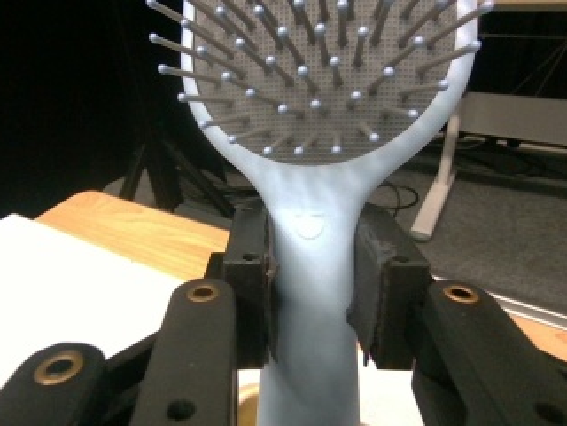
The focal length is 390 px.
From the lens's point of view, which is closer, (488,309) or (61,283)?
(488,309)

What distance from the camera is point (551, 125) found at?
1.356m

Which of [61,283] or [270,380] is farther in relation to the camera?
[61,283]

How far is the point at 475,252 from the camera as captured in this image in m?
1.273

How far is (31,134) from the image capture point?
3.545ft

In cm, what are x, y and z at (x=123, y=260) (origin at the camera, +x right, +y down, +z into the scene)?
(-15.5, 4.5, 36.7)

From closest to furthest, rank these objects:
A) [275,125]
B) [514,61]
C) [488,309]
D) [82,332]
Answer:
[488,309] < [275,125] < [82,332] < [514,61]

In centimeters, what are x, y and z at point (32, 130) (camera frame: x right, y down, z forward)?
(-72.5, -23.8, 108.1)

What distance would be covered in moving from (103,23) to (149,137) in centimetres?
38.1

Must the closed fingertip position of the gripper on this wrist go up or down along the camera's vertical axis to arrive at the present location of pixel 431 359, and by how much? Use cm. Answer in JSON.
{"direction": "down", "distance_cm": 2.0}

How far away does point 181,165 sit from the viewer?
1471 mm

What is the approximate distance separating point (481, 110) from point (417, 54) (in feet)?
5.104

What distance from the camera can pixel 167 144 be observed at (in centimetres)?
143.1

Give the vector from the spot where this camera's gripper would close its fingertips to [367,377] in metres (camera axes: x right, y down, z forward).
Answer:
(0.051, 0.103, 0.146)

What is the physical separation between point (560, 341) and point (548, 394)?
0.316 metres

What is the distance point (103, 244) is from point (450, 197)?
1.409 meters

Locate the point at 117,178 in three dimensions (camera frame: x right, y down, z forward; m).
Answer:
(-0.609, -0.127, 1.393)

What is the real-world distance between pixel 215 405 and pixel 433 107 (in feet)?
0.239

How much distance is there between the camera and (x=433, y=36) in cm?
7.9

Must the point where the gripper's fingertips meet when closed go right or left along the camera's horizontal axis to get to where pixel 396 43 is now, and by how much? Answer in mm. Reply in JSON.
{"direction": "right", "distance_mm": 19}

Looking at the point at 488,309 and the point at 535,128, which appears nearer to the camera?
the point at 488,309

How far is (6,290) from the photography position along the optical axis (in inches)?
13.34

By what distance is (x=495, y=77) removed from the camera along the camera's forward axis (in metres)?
1.405

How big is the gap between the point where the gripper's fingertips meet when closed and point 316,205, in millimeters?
24

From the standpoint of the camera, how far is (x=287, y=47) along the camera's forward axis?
8.2 centimetres

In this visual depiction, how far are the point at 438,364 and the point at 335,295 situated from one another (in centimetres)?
2.9

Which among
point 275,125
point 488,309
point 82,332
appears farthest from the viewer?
point 82,332
